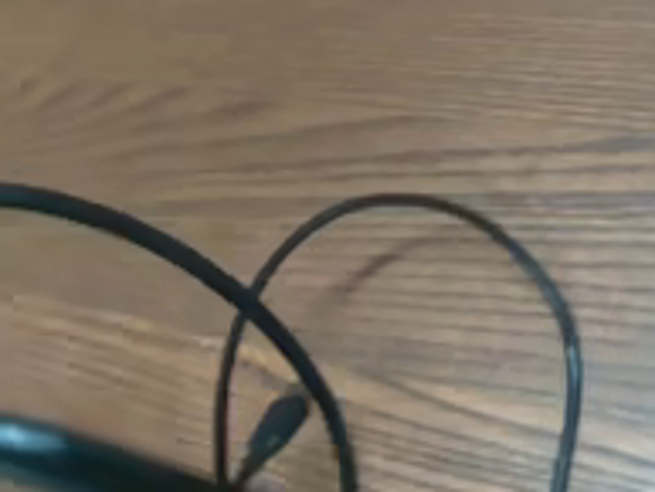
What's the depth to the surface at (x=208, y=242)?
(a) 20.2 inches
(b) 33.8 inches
a
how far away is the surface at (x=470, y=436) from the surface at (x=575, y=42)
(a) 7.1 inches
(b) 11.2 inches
a
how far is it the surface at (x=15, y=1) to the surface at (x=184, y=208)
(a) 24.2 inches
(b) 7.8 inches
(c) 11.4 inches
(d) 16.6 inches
b
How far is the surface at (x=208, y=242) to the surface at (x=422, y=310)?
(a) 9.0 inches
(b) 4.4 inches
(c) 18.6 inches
b
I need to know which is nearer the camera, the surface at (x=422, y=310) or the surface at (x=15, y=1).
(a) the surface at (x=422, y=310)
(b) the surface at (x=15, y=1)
a
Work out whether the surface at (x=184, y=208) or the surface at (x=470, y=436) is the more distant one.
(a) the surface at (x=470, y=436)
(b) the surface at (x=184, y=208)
b
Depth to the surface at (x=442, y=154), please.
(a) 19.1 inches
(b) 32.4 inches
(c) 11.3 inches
a
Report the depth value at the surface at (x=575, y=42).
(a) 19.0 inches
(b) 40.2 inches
a
